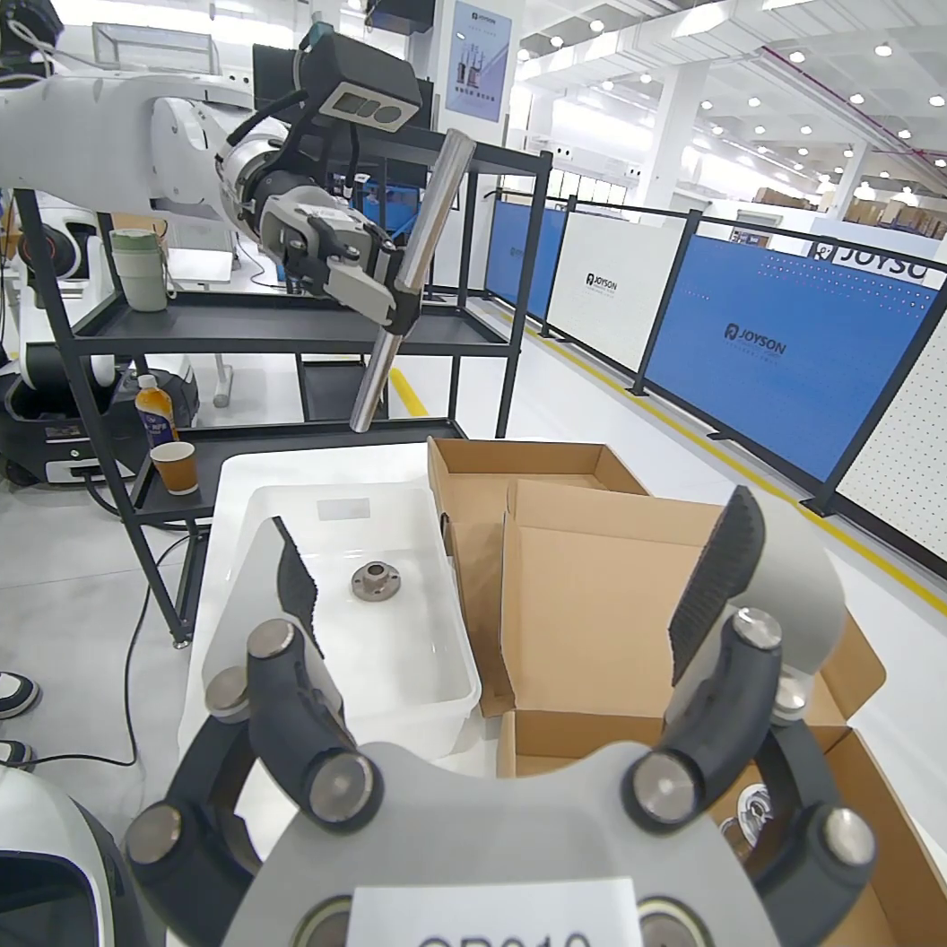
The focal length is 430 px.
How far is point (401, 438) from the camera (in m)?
1.143
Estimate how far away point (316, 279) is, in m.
0.286
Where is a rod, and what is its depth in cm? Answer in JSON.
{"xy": [412, 267], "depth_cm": 26.8}
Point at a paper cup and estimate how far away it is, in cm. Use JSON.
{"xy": [178, 464], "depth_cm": 98.3}
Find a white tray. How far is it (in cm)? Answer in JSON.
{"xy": [402, 652], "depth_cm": 41.9}
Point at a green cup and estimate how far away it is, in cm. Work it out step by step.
Position in the image: (138, 267)
Edges: (117, 273), (164, 267)
Size in pixels = √((164 − 117)² + (273 − 267)²) = 47 px
Real size ≈ 8.5 cm
Distance = focal length × real size ÷ size in pixels = 430 × 8.5 ÷ 47 = 77.8 cm
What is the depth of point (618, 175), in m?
4.902
